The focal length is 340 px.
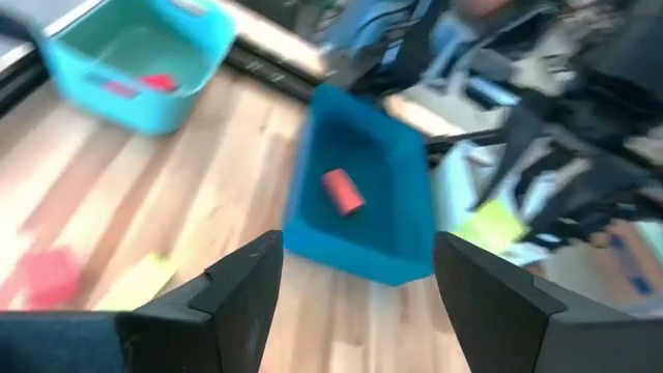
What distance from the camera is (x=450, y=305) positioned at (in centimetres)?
9.4

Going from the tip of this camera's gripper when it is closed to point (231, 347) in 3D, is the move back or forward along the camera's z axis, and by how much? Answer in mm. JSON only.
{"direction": "back", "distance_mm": 44}

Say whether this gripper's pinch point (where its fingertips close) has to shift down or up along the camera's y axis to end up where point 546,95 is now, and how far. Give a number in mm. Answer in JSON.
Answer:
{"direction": "up", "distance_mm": 94}

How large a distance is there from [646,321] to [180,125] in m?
0.415

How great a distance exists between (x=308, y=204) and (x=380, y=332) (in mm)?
172

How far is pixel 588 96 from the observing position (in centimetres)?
24.6

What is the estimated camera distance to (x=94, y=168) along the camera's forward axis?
32.0 cm

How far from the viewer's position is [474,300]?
8.2cm

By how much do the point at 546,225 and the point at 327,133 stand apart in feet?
1.082

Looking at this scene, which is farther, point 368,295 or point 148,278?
point 368,295

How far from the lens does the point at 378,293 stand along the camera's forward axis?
402 millimetres

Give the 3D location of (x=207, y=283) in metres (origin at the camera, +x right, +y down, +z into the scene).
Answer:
(-0.026, 0.019, 0.069)

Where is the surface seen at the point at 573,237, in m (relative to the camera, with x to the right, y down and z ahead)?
(0.542, 0.109, 0.751)

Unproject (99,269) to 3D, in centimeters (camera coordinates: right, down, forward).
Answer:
(-19.4, 6.7, 27.6)

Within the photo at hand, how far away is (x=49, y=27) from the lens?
1.121 feet

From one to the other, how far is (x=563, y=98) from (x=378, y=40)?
304mm

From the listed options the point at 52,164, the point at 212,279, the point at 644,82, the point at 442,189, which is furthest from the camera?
the point at 442,189

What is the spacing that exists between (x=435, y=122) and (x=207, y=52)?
0.435 m

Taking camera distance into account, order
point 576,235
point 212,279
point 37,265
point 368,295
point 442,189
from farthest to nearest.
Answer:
point 576,235, point 442,189, point 368,295, point 37,265, point 212,279

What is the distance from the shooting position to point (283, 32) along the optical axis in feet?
2.059

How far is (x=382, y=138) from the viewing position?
1.787 ft

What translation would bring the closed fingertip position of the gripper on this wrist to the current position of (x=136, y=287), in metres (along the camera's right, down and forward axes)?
(-0.172, 0.061, 0.163)

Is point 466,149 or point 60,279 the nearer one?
point 60,279

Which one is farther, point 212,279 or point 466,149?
point 466,149

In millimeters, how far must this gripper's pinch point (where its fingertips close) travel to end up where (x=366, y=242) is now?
332

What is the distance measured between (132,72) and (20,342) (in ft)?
1.495

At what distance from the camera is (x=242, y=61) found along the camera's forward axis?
0.500m
